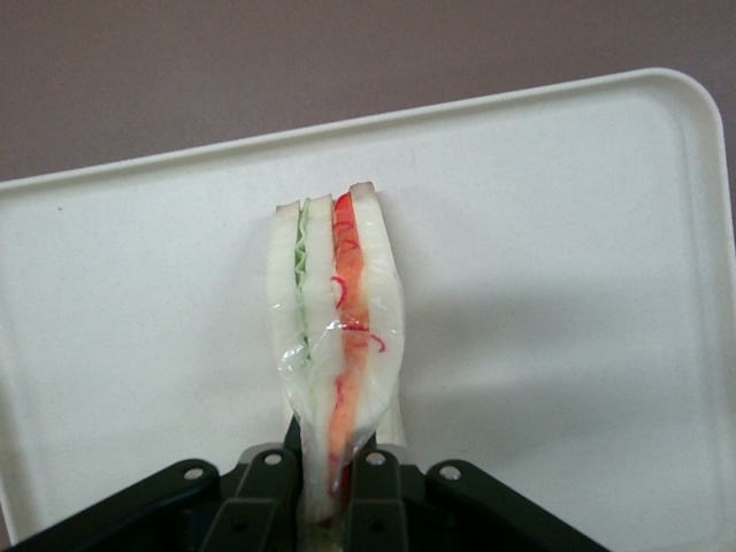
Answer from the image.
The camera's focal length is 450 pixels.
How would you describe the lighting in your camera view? The lighting is fairly soft and a bit dim, with faint shadows.
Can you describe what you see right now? My black gripper fingers are around a plastic-wrapped sandwich with green and orange-red fillings, above a pale tray on a brownish surface.
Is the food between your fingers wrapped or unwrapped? It is wrapped in clear plastic.
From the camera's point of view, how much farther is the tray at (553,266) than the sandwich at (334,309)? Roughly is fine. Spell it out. Seventy-eight millimetres.
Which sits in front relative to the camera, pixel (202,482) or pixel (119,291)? Pixel (202,482).
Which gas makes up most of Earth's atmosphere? Nitrogen
